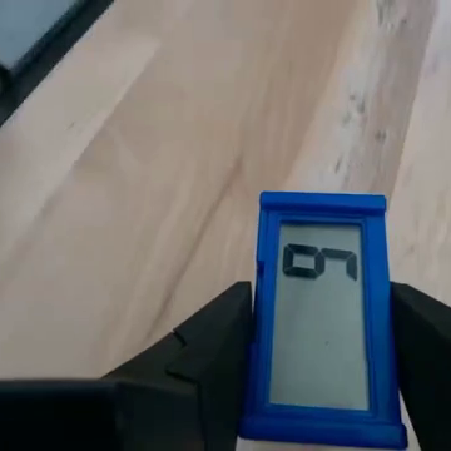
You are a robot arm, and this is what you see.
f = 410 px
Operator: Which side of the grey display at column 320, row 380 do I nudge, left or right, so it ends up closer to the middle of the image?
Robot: right
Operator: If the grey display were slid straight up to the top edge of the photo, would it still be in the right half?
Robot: yes
